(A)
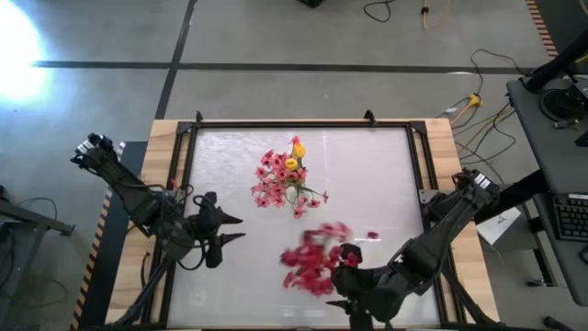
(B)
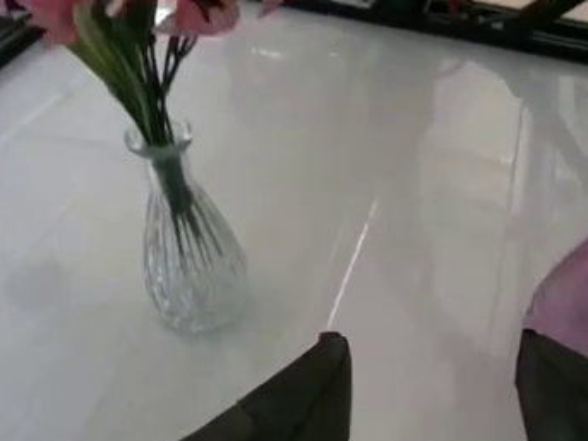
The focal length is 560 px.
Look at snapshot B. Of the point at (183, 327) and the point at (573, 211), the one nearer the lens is the point at (183, 327).
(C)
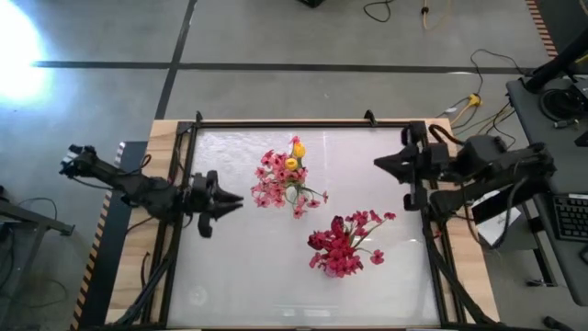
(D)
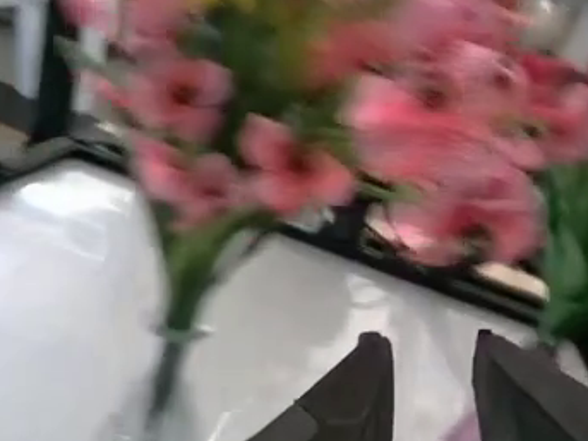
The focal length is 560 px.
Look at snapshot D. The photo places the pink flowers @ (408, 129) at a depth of twelve centimetres.
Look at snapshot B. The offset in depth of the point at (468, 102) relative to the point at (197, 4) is forty-seven centimetres.
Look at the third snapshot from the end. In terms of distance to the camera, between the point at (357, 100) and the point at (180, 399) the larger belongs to the point at (357, 100).
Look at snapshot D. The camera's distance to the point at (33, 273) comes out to fifty-six centimetres.
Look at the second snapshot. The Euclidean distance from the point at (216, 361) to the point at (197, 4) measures thirty centimetres.
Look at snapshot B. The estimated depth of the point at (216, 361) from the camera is thirty-eight centimetres.
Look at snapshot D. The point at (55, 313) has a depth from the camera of fifty-two centimetres.
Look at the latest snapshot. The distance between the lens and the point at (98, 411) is forty-three centimetres.
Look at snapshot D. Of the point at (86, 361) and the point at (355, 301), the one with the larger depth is the point at (355, 301).
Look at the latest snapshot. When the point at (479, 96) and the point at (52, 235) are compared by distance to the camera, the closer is the point at (479, 96).
